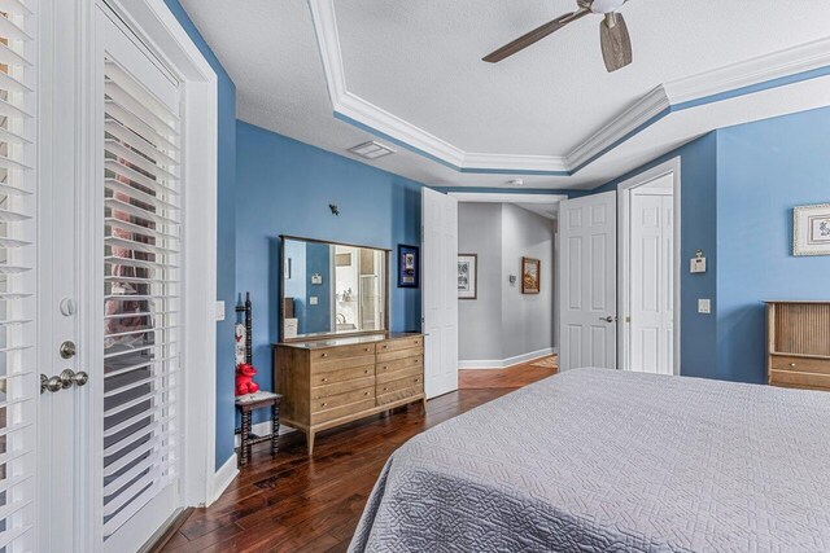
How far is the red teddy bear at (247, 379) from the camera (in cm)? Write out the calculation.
Edges: (245, 362), (245, 394)
Actual size: about 21.9 cm
Size in pixels = 394 - 362 = 32 px
Focal length: about 420 px
Distance from the camera = focal length * actual size / size in pixels = 420 * 21.9 / 32 = 287.4 cm
